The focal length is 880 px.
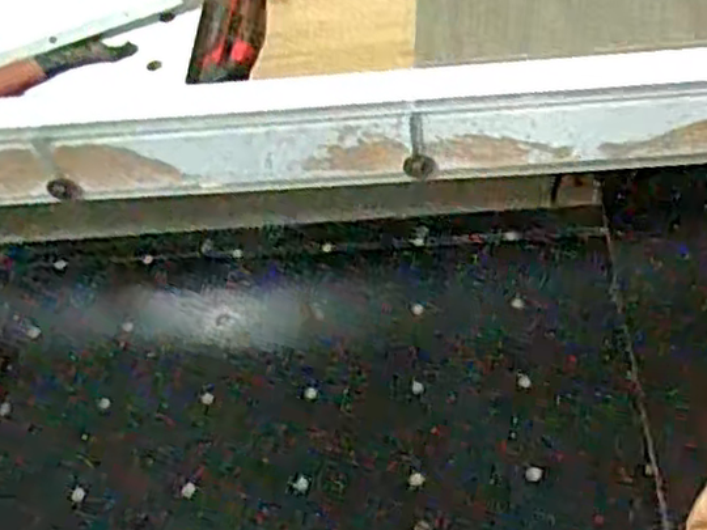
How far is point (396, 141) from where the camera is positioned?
68.9 cm

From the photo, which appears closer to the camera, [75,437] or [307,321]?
[75,437]

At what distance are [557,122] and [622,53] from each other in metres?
0.073

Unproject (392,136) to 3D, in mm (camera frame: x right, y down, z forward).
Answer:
(31, -100, 684)

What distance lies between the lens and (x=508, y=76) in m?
0.673

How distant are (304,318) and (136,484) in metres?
0.191

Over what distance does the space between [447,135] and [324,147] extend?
0.097m

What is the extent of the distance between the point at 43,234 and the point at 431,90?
355mm

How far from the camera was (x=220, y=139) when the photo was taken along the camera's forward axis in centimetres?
68.8

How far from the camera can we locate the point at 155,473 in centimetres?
63.4

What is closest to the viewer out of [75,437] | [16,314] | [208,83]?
[75,437]

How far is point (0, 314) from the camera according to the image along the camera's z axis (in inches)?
31.14

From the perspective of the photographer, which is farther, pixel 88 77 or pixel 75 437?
pixel 88 77

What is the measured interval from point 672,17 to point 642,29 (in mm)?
32

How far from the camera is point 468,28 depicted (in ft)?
2.315

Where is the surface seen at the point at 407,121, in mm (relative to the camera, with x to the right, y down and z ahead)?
(43, -112, 679)

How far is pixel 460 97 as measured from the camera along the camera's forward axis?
26.49 inches

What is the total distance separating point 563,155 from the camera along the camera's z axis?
2.243 feet

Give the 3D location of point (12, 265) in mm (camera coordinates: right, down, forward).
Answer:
(-294, 0, 787)

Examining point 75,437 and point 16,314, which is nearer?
point 75,437

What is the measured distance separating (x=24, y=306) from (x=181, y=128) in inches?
9.02

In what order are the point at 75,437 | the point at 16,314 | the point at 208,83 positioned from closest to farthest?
the point at 75,437
the point at 208,83
the point at 16,314
